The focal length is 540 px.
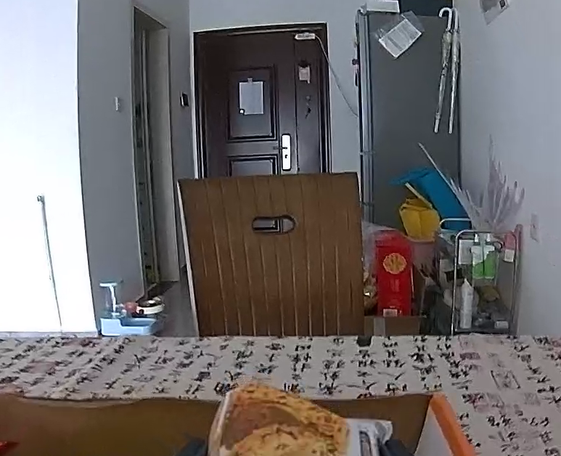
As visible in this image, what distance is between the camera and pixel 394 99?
287.9cm

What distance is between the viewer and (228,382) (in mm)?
485

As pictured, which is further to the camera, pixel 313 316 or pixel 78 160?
pixel 78 160

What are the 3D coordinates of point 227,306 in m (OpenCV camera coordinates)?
(-0.111, 0.161, 1.117)

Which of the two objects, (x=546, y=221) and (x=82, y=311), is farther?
(x=82, y=311)

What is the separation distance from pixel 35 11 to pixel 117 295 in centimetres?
166.0

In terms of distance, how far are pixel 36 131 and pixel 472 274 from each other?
219.7 centimetres

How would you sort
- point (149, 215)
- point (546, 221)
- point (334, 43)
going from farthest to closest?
1. point (334, 43)
2. point (149, 215)
3. point (546, 221)

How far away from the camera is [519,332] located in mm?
1818

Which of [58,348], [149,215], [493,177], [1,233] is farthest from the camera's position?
[149,215]

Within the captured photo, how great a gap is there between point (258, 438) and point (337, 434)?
2.0 cm

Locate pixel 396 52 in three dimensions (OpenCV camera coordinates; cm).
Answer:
(62.2, -98.3, 283.4)

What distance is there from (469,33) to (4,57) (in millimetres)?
2409

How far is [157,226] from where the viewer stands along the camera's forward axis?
3876mm

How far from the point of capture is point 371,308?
1.80m

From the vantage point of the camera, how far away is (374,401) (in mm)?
291

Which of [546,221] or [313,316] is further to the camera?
[546,221]

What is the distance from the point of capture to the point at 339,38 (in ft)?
14.62

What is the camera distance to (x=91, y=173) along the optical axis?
9.058ft

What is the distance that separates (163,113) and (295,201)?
3076 millimetres

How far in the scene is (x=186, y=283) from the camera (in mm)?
3919

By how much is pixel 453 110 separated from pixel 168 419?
2.85 meters

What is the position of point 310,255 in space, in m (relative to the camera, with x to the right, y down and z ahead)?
(0.063, 0.059, 1.145)
